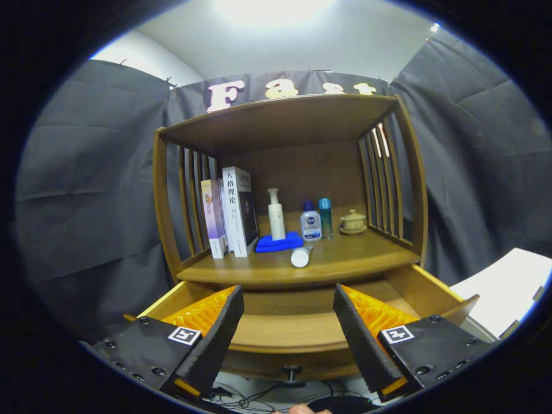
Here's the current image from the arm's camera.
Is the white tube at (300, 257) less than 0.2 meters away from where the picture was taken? No.
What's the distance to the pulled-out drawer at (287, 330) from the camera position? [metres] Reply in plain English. 0.285 meters from the camera.
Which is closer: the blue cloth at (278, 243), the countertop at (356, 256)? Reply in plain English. The closer one is the countertop.
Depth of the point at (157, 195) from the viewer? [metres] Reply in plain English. The point at (157, 195) sits about 0.350 meters away.
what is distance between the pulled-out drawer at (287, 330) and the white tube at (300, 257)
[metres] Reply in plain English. My estimate is 0.177 meters.
